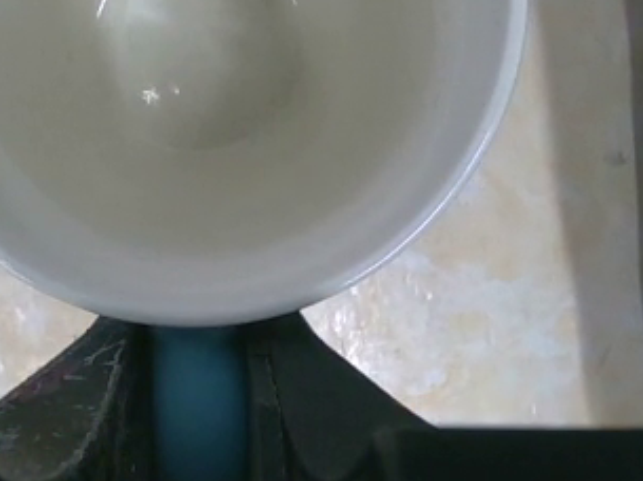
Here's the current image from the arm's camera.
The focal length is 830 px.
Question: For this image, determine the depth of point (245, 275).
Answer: 10.9 cm.

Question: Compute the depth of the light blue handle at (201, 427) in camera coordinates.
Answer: 10.6 cm.

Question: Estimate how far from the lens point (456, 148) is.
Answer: 10.8 cm.

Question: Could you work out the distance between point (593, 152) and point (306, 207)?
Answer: 14.1 cm.

